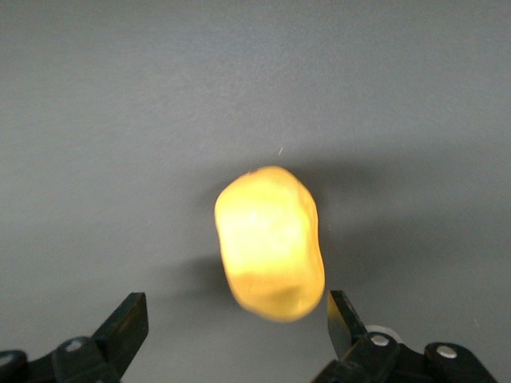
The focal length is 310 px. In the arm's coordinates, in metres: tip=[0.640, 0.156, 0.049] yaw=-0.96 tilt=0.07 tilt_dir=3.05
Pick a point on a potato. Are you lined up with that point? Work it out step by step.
Potato: pixel (269, 243)
Spot straight below the gripper: (239, 307)
Error right in the image ≈ 0.016 m
Error up in the image ≈ 0.037 m
Image right, in the arm's axes = (cos(yaw), sin(yaw)) = (cos(-0.96), sin(-0.96)) = (0.574, -0.819)
Image up, in the arm's axes = (-sin(yaw), cos(yaw)) = (0.819, 0.574)
Move = error right * image right + error up * image up = 0.016 * (0.574, -0.819) + 0.037 * (0.819, 0.574) = (0.039, 0.008) m
Target = tip + move = (0.640, 0.156) + (0.039, 0.008) = (0.679, 0.164) m
Length of the move = sqrt(0.039^2 + 0.008^2) = 0.040 m
Lined up (within 0.02 m)? 0.040 >= 0.02, so no
